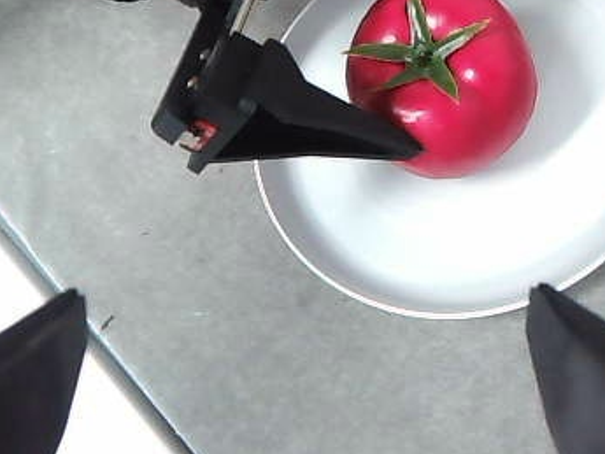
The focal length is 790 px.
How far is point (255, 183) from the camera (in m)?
0.386
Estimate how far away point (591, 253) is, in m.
0.306
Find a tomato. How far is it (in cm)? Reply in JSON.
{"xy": [439, 58], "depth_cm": 29.0}
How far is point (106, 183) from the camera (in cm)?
42.0
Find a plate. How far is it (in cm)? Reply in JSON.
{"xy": [416, 246], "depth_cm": 34.1}
